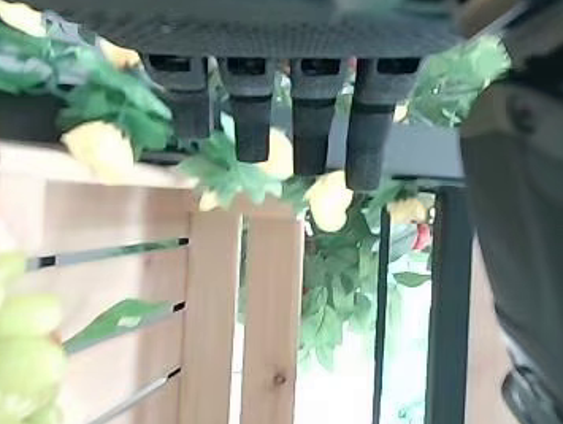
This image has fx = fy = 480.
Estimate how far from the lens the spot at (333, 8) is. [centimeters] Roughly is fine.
Roughly 6 centimeters from the viewpoint.
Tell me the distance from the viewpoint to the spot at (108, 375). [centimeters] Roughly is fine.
Its depth is about 42 centimeters.
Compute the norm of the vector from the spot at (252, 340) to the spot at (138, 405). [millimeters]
It comes to 128 millimeters.
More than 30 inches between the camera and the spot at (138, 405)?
No.
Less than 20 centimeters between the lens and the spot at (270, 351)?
No.
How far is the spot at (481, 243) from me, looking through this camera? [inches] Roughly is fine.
It's 3 inches away.
